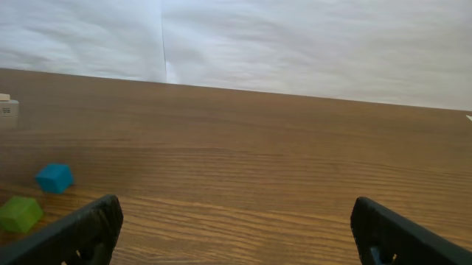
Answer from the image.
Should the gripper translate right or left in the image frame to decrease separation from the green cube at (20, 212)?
Left
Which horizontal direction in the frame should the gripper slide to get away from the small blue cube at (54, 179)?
Right
